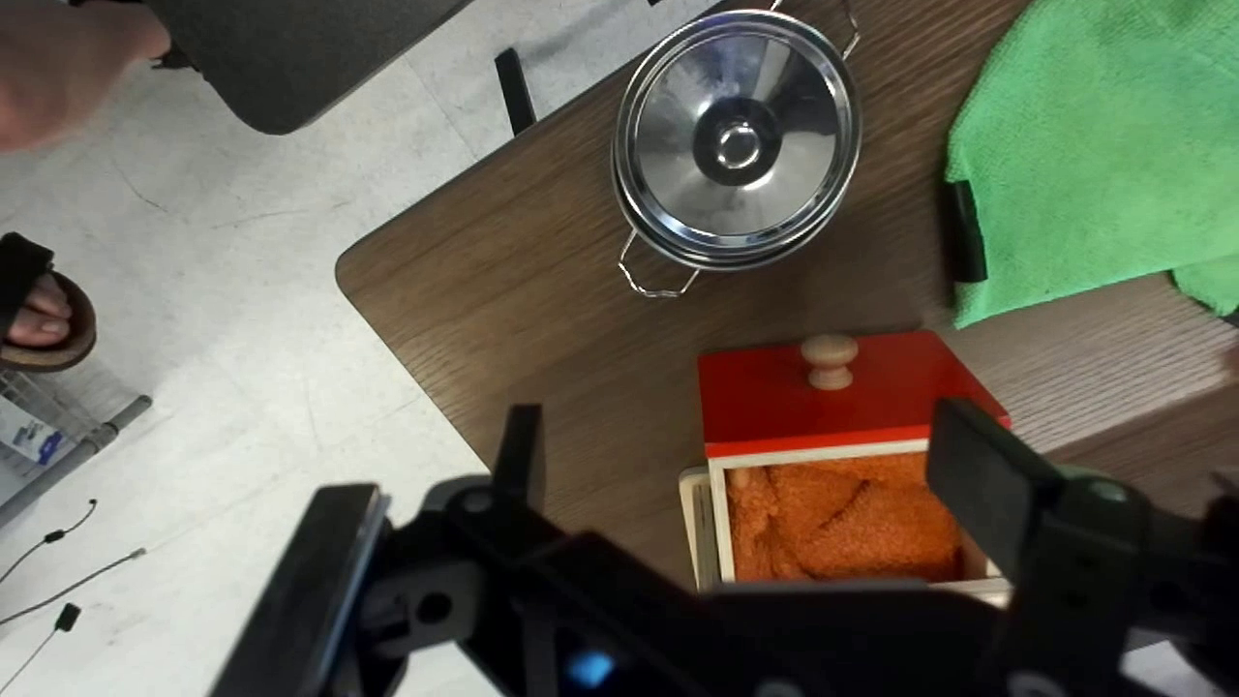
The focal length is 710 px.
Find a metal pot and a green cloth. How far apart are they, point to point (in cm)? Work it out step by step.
Metal pot: pixel (738, 132), depth ~ 29.9 cm
Green cloth: pixel (1095, 132), depth ~ 28.0 cm
Offset across the image ~ 13.8 cm
Depth offset = 29.9 - 28.0 = 1.9 cm
Total distance = sqrt(offset across the image**2 + depth offset**2) = sqrt(13.8**2 + 1.9**2) = 13.9 cm
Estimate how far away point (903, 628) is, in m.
0.09
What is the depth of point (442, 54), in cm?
105.2
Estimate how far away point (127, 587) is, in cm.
159.5
